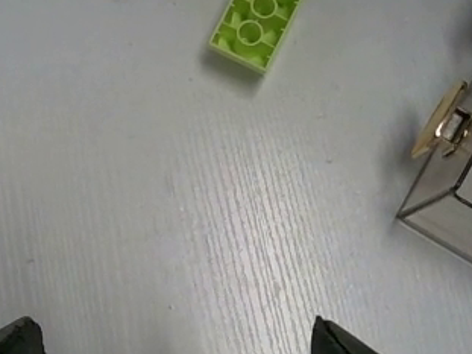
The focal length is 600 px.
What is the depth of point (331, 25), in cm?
31.6
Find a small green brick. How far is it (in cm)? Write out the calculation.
Location: (252, 29)
Opposite edges: (228, 6), (285, 34)
Size in the image = sqrt((285 - 228)^2 + (34 - 6)^2) = 64 px
True size: about 3.2 cm
Distance = focal length * true size / size in the image = 600 * 3.2 / 64 = 30.0 cm
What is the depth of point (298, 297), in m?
0.298
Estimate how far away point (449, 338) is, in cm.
29.9
